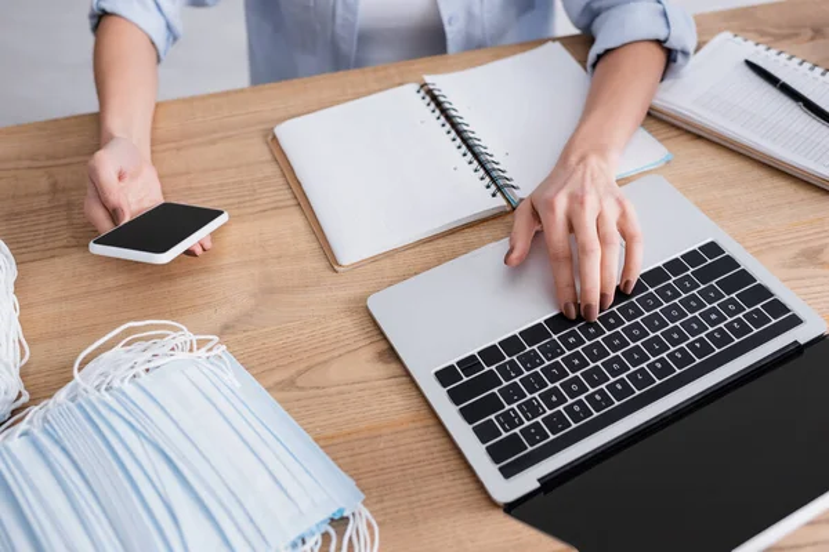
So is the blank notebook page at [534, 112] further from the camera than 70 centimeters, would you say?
yes
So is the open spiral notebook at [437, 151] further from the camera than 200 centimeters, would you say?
no
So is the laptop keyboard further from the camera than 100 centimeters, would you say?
no
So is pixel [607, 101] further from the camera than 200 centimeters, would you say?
no
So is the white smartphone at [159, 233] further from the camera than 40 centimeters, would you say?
yes
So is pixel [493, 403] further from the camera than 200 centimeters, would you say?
no
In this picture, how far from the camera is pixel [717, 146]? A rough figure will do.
103 centimeters
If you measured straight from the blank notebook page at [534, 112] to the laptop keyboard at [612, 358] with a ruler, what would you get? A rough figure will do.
30 centimeters
